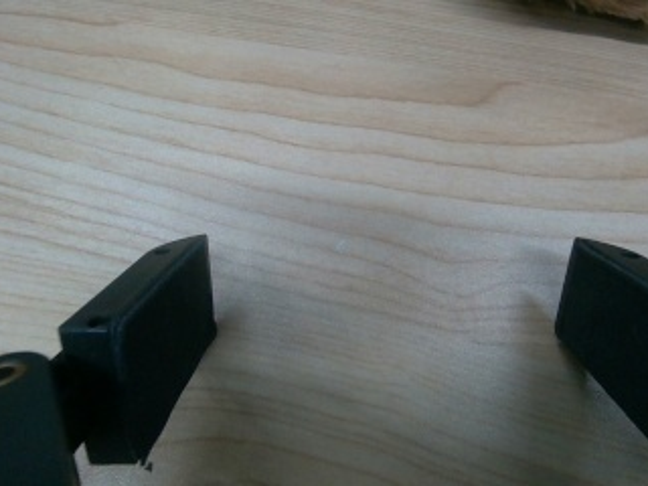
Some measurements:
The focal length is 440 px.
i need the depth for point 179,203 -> 4.7 inches.
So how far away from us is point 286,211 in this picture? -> 4.6 inches.
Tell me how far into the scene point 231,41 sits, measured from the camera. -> 5.9 inches.
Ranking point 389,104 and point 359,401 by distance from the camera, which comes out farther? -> Point 389,104.
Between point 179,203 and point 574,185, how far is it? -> 4.2 inches.
